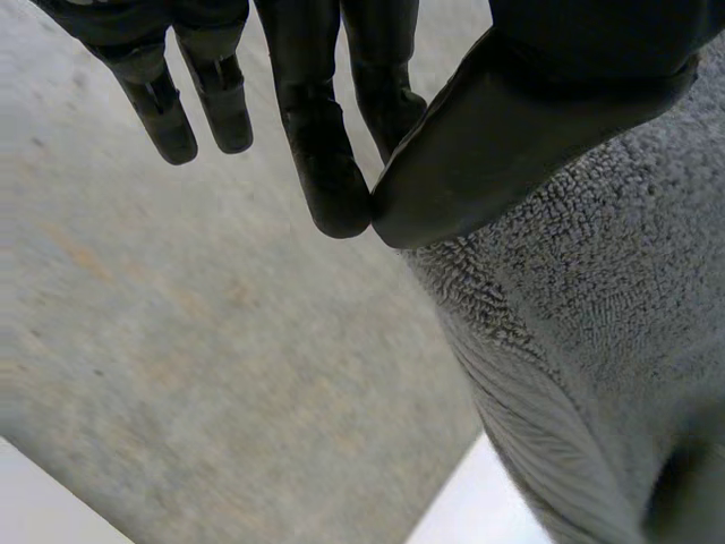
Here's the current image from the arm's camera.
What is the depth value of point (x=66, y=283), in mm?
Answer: Around 584 mm
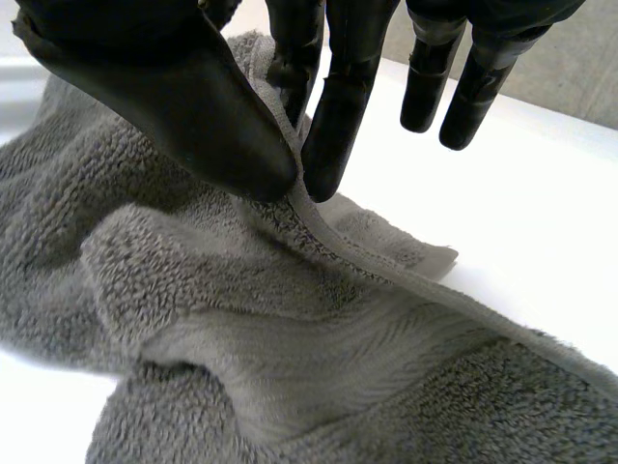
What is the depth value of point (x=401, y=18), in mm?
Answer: Around 788 mm
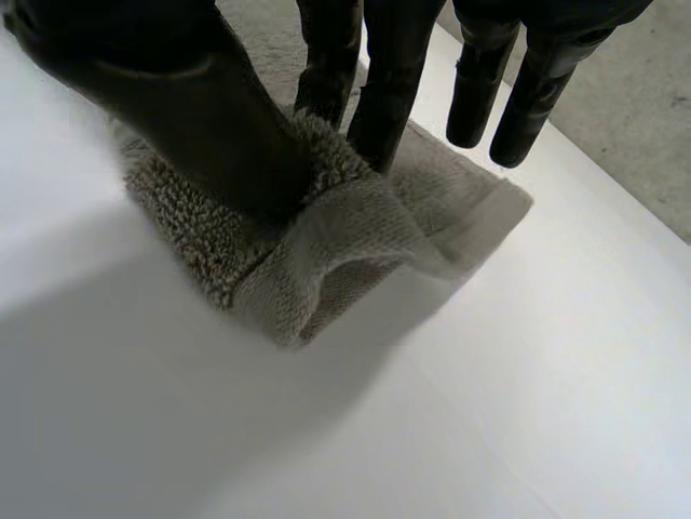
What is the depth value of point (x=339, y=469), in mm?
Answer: Around 205 mm
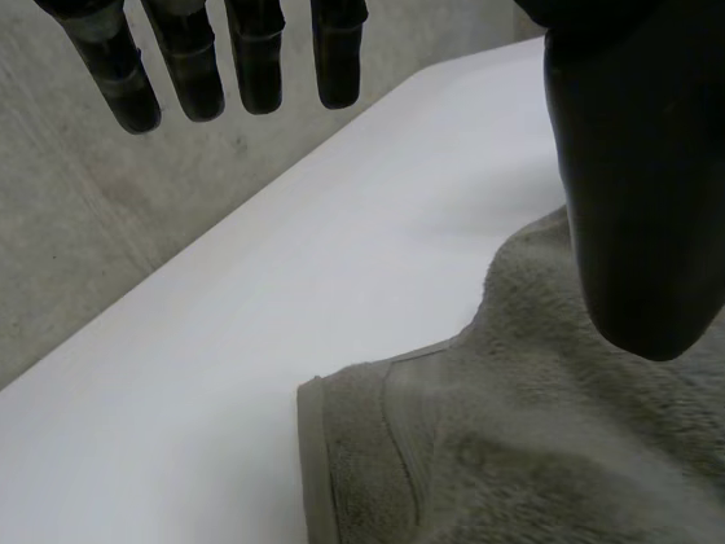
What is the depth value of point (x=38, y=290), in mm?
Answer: Around 580 mm
